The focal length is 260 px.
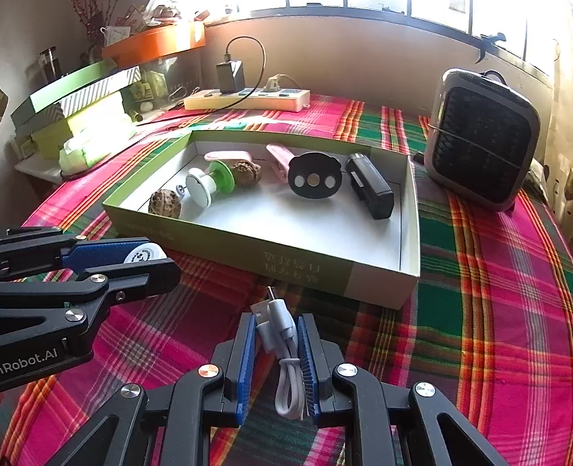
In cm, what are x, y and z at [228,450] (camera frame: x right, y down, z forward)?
(-2.7, 10.6, 9.1)

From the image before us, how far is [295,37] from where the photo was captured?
48.5 centimetres

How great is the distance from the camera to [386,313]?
0.146m

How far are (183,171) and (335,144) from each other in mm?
167

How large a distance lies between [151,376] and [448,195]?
303mm

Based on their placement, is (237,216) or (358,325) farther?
(237,216)

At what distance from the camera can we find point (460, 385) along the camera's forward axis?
0.107 metres

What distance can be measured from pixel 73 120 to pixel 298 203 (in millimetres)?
474

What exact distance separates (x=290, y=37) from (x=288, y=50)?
38 millimetres

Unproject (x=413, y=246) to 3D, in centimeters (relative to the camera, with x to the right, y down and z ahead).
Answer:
(8.1, 0.7, 15.1)

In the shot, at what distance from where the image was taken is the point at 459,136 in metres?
0.199

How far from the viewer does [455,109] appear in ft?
0.621

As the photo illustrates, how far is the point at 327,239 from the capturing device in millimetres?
190

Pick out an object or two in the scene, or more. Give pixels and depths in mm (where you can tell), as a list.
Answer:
- coiled white USB cable (282, 352)
- box (381, 281): 133 mm

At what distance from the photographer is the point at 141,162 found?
308 millimetres

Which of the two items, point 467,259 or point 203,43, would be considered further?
point 203,43

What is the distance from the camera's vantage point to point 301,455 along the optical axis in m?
0.090

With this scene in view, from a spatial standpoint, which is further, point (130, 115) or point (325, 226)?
point (130, 115)
